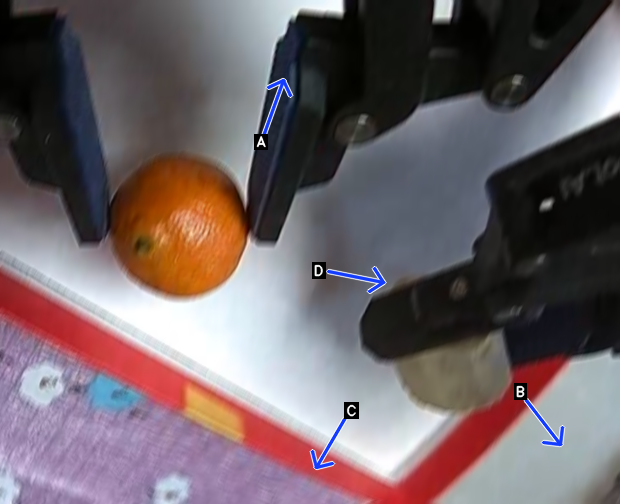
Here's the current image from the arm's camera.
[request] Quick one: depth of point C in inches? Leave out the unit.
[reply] 7.6
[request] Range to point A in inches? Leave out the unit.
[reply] 3.2
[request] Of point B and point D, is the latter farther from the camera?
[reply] No.
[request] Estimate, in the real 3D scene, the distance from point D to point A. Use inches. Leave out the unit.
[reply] 5.0
